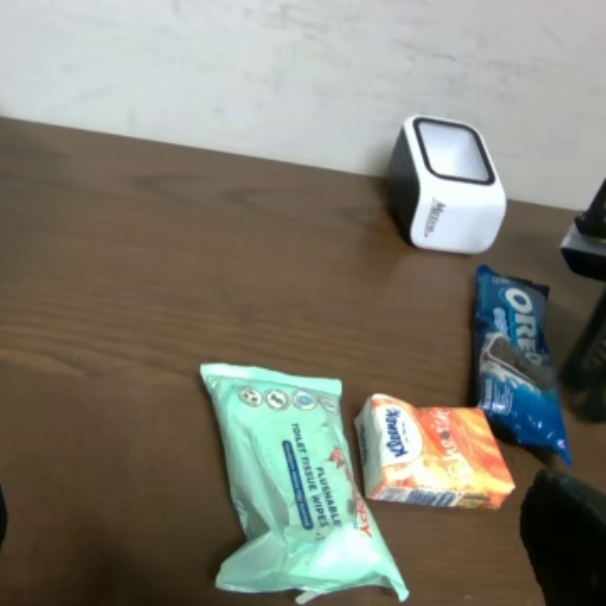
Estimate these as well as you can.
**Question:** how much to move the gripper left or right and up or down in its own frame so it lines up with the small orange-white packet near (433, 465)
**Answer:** Aligning the claw with the small orange-white packet near (433, 465) in the gripper frame takes 88mm right and 122mm down.

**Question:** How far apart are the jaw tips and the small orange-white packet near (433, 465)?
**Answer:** The small orange-white packet near (433, 465) is located 207mm from the end effector's fingertips.

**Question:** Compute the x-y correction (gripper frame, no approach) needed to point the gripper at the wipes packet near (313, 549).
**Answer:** To center the wipes packet near (313, 549) on the tool axis, the gripper moves 24mm right and 122mm down.

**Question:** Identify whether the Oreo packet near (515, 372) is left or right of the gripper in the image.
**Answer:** Relative to the gripper, the Oreo packet near (515, 372) is on the right.

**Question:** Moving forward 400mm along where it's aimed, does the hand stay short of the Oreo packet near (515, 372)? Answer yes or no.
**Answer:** No.

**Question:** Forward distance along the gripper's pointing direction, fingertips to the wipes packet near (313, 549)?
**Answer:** The along-axis distance from the fingertips to the wipes packet near (313, 549) works out to 90mm.

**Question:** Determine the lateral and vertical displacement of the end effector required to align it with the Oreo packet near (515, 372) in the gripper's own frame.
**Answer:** To line the gripper up with the Oreo packet near (515, 372) in its own frame, it should move 166mm right and 123mm down.

